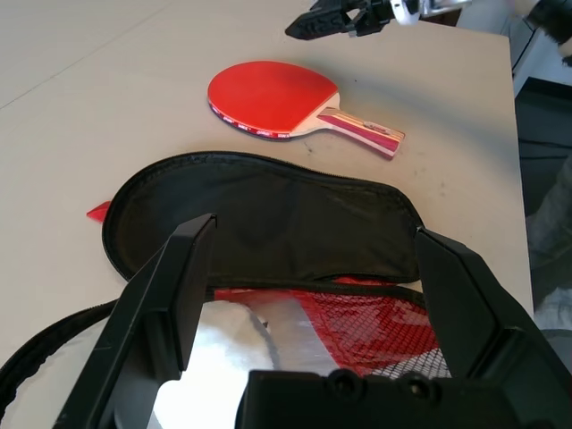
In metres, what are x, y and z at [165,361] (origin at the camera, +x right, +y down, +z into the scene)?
(-0.029, 0.035, 0.085)

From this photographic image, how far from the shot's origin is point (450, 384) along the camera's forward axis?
0.200ft

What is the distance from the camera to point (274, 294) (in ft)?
0.902

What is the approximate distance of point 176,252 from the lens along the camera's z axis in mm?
96

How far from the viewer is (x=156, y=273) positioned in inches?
3.46

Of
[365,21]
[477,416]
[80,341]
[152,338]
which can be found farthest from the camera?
[365,21]

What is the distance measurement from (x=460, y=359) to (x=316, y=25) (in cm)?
40.0

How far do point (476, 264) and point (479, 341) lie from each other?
0.022m

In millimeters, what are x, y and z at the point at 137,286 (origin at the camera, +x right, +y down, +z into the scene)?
(-36, 17, 84)

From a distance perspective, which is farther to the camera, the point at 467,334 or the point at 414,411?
the point at 467,334

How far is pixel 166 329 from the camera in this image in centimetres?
8.0

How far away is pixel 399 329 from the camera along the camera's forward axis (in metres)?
0.261

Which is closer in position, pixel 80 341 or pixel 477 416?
pixel 477 416

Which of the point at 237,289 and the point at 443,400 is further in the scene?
the point at 237,289

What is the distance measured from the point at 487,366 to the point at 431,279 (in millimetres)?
34

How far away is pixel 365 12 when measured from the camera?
1.216ft

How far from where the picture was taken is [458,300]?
0.096 metres

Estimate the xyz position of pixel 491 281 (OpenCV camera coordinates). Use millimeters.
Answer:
(53, 17, 90)

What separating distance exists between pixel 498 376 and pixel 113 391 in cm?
8.3

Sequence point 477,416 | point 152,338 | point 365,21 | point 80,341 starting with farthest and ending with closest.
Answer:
1. point 365,21
2. point 80,341
3. point 152,338
4. point 477,416

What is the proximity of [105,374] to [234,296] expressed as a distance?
204mm

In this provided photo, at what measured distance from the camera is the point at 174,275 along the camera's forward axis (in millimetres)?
87
